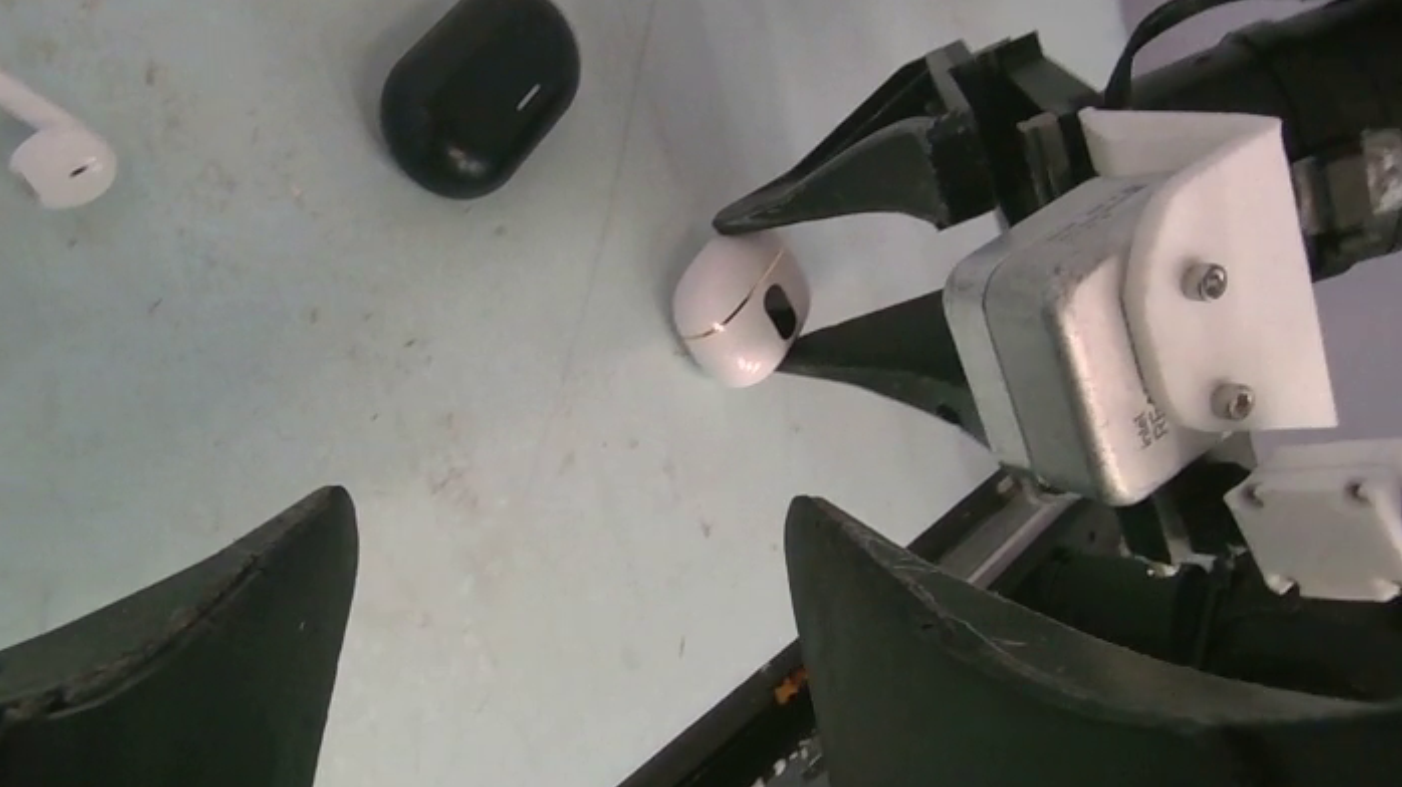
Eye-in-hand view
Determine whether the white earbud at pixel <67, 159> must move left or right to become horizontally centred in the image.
right

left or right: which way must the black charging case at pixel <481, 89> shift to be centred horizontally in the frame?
right

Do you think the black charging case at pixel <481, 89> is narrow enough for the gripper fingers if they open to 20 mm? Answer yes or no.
no

